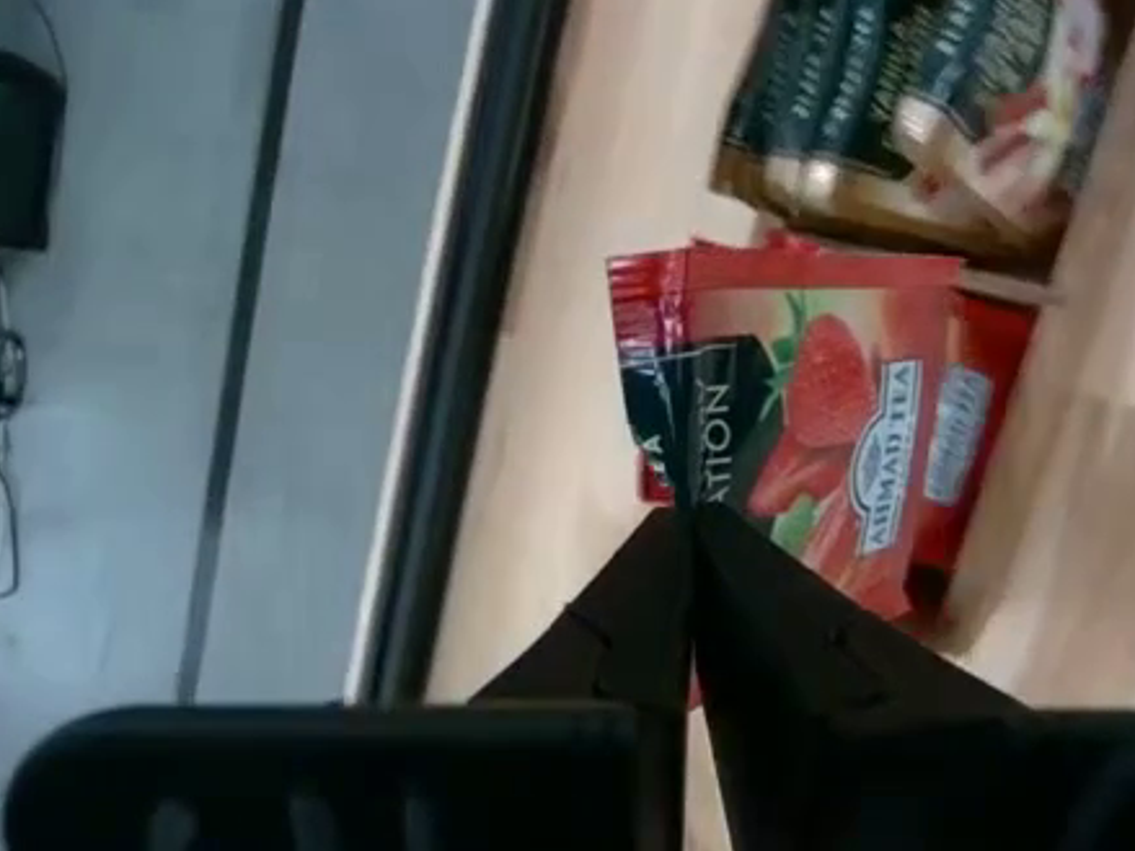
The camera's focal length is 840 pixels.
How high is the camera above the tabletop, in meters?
0.245
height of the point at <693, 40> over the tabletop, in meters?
0.000
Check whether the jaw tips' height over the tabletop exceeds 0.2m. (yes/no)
no
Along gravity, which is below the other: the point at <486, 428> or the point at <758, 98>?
point at <486, 428>
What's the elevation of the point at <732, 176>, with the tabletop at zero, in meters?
0.069
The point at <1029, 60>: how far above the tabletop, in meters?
0.062
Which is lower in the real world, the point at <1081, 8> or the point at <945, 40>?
point at <1081, 8>
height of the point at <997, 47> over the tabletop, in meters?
0.070
